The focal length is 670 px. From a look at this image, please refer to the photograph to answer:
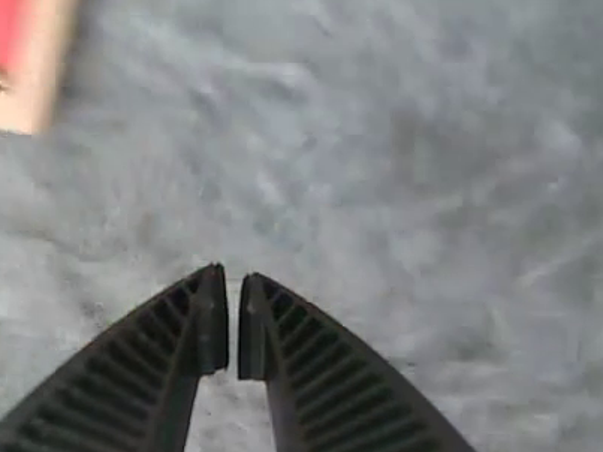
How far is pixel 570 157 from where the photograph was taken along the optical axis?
0.20m

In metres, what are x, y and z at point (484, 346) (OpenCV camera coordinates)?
(0.056, 0.037, 0.211)

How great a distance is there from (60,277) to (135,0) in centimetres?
7.9

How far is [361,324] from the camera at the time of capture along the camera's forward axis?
20.6 centimetres

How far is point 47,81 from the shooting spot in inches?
6.53

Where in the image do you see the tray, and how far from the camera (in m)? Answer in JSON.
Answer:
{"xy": [39, 50], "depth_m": 0.164}

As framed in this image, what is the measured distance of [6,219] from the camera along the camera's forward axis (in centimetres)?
18.5

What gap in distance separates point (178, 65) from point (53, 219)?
0.06 m

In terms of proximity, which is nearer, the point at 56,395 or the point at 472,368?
the point at 56,395

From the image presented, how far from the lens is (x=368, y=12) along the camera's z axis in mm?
180

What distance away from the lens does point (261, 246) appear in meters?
0.20

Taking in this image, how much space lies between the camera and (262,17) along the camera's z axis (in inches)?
6.99

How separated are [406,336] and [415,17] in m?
0.09

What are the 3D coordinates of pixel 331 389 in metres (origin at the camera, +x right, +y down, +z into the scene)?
(0.004, 0.024, 0.100)

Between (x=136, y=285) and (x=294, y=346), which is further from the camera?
(x=136, y=285)

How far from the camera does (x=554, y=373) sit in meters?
0.22

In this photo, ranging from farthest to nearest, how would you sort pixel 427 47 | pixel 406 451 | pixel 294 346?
pixel 427 47, pixel 294 346, pixel 406 451

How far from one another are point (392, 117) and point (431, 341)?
0.07 meters
